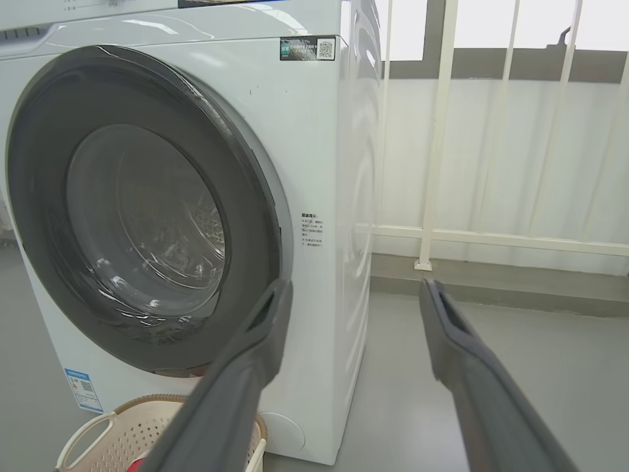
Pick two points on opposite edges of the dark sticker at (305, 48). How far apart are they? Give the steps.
Physical span: about 6.5 cm
Opposite edges: (280, 48), (335, 48)
Apparent span = 335 - 280 = 55 px
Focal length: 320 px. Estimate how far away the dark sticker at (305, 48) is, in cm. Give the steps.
Depth = focal length * physical span / apparent span = 320 * 6.5 / 55 = 37.8 cm
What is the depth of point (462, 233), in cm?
121.9
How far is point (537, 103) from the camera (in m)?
1.089
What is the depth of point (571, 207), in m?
1.174
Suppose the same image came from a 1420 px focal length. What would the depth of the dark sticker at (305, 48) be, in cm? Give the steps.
Depth = focal length * physical span / apparent span = 1420 * 6.5 / 55 = 167.8 cm
